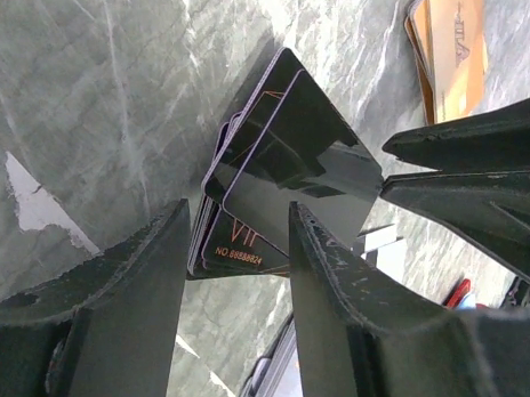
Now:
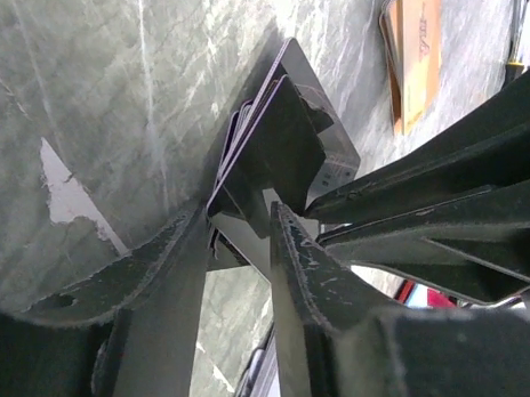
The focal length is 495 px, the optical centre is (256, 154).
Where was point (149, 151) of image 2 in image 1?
[125, 162]
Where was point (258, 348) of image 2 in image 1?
[263, 357]
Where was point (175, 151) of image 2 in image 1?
[155, 162]
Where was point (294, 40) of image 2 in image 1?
[288, 50]
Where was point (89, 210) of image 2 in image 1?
[61, 219]
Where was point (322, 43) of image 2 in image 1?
[331, 51]
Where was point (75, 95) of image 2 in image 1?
[41, 111]
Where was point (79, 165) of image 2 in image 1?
[48, 177]
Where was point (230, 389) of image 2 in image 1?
[231, 395]
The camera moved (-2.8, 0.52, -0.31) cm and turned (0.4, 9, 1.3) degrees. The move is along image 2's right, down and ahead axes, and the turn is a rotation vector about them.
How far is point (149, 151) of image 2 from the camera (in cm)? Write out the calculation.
Same point in image 1: (125, 162)
Lens distortion: small
Without the rotation = (125, 162) rotated by (-0.4, -9, -1.3) degrees = (38, 170)
Parallax in x = 38 - 149 = -111 px
Pixels from centre = 38 - 256 = -218 px
Depth = (focal length * move right - pixels from centre * move ahead) / parallax = (495 * (-2.8) - (-218) * (-0.31)) / (-111) = (-1386 - 67.58) / (-111) = -1453.58 / (-111) = 13.1 cm
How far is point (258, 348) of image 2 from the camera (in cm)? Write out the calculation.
Same point in image 1: (263, 357)
Lens distortion: small
Without the rotation = (263, 357) rotated by (-0.4, -9, -1.3) degrees = (189, 364)
Parallax in x = 189 - 258 = -69 px
Pixels from centre = 189 - 256 = -67 px
Depth = (focal length * move right - pixels from centre * move ahead) / parallax = (495 * (-2.8) - (-67) * (-0.31)) / (-69) = (-1386 - 20.77) / (-69) = -1406.77 / (-69) = 20.4 cm
